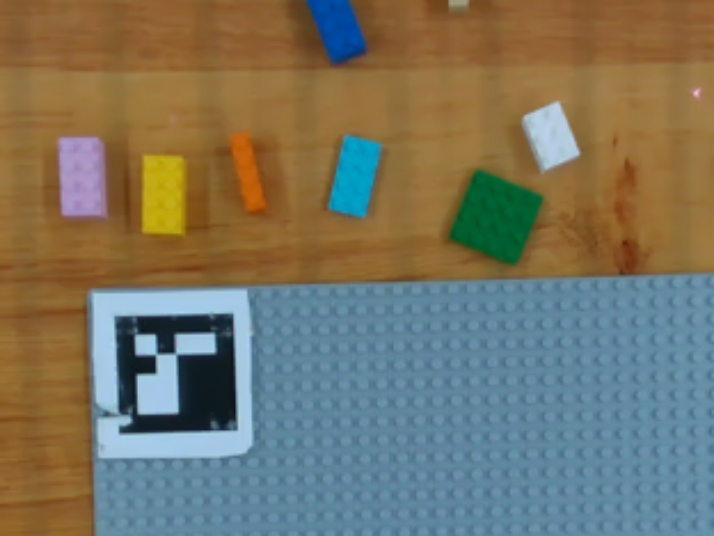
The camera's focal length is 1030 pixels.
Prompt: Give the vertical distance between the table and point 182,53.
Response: Approx. 0 mm

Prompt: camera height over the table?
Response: Approx. 436 mm

